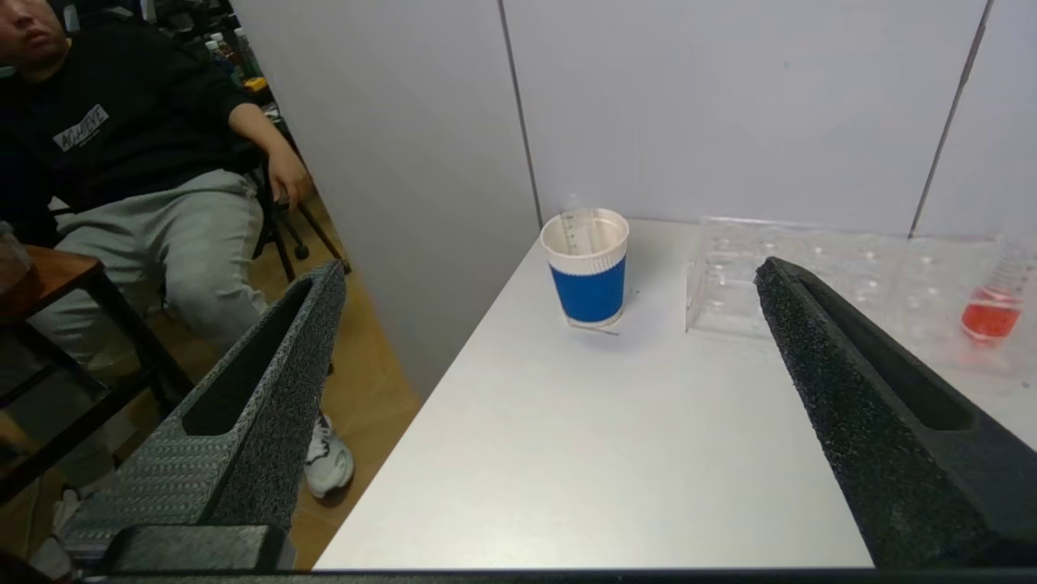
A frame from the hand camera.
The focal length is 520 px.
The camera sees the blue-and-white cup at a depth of 18.2 inches.
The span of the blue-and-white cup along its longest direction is 4.4 inches.
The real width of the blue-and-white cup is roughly 2.6 inches.
